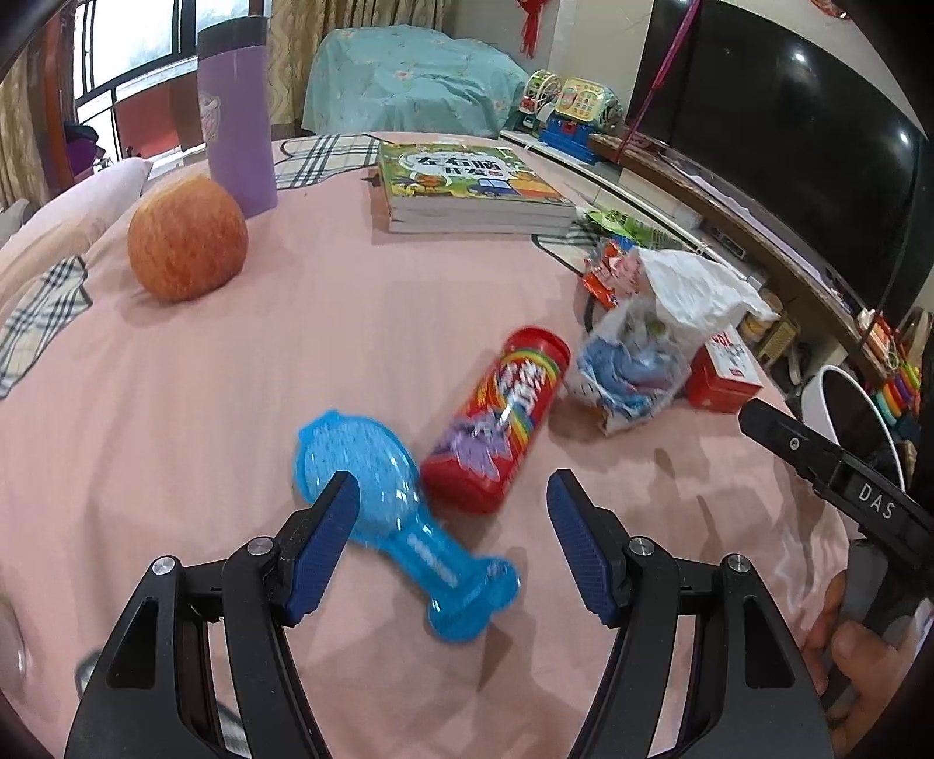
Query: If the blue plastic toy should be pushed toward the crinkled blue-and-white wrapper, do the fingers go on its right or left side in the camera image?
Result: Left.
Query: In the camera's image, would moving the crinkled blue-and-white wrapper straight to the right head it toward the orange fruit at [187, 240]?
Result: No.
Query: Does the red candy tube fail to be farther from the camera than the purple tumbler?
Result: Yes.
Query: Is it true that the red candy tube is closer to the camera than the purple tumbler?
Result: Yes.
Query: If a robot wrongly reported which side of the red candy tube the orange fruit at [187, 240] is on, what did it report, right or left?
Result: Right.
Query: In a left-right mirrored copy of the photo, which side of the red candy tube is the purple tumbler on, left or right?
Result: Right.
